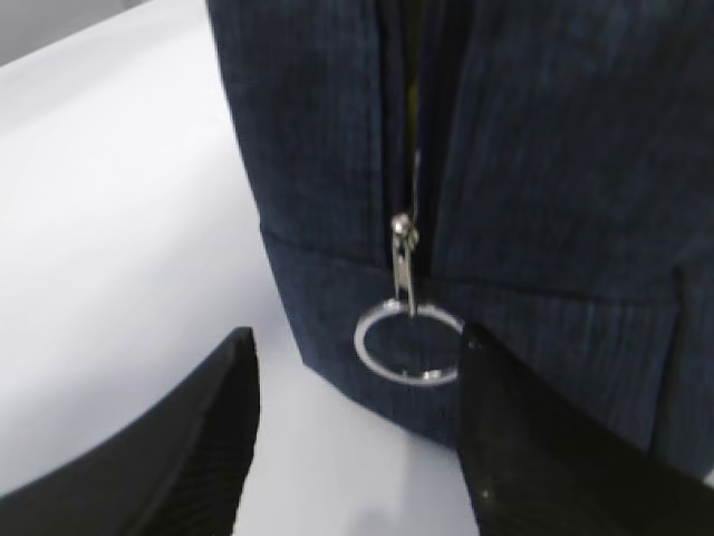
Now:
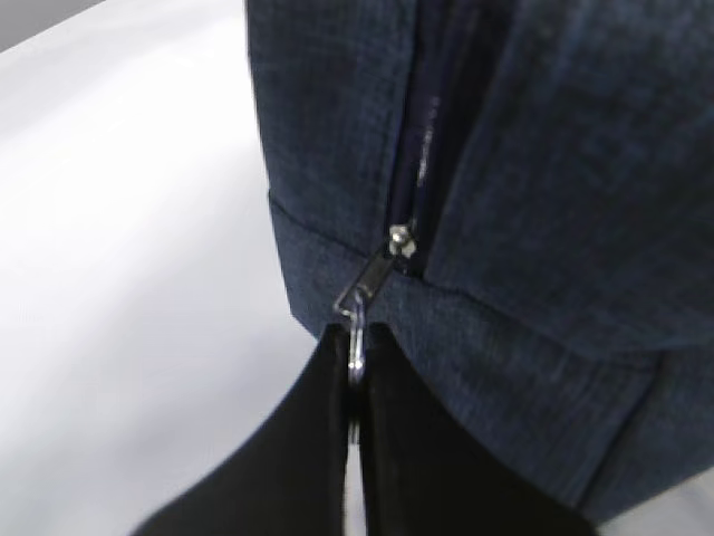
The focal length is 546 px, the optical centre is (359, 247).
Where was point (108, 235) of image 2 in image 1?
[135, 213]
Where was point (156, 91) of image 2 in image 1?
[182, 91]
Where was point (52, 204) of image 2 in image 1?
[81, 188]
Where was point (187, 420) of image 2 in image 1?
hidden
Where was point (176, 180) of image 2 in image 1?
[200, 167]
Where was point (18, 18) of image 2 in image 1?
[49, 27]
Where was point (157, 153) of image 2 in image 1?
[182, 144]
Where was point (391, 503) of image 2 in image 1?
on the gripper
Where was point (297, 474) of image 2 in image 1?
on the gripper
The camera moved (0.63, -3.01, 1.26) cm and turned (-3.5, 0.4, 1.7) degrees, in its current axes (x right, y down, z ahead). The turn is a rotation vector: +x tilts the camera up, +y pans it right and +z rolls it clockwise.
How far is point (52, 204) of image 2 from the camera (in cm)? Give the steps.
Match in image 1: (81, 188)
Lens distortion: small
Corrected for the turn = (81, 188) rotated by (3.5, -0.4, -1.7) degrees = (72, 162)
Parallax in y = 162 − 204 = -42 px
Pixels from centre = 162 − 247 = -85 px
Depth = (focal length × move down − pixels from centre × move ahead) / parallax = (546 × (-3.01) − (-85) × 1.26) / (-42) = (-1643.46 − (-107.1)) / (-42) = -1536.36 / (-42) = 36.6 cm
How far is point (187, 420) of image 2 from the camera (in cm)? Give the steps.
Match in image 1: hidden, so can't triangulate
Depth by eye ≈ 22.6 cm
